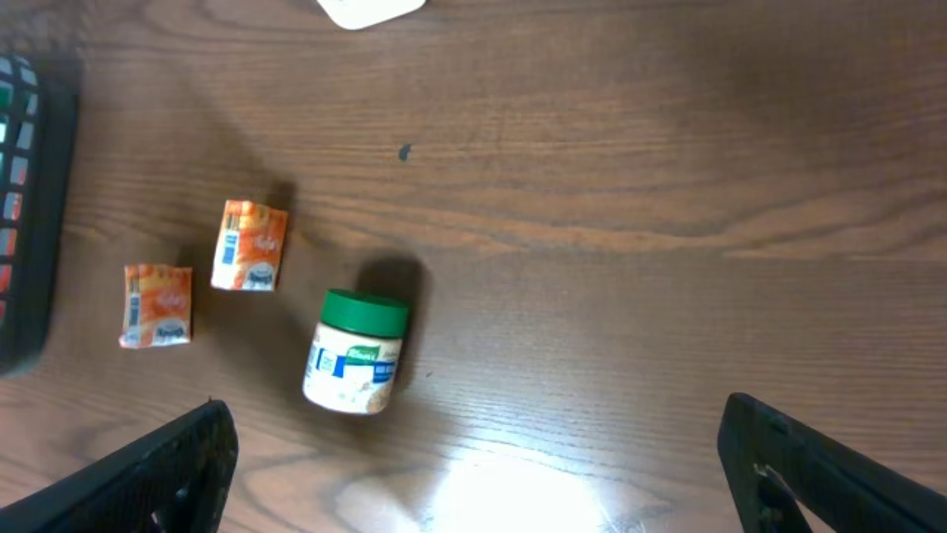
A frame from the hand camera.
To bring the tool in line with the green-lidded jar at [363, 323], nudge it left.
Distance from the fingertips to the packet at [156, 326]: 0.438 m.
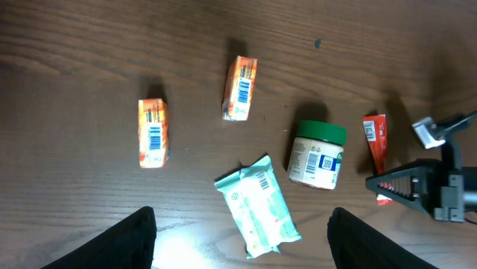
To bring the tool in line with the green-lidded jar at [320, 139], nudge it right.
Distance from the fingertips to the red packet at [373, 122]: 0.373 m.
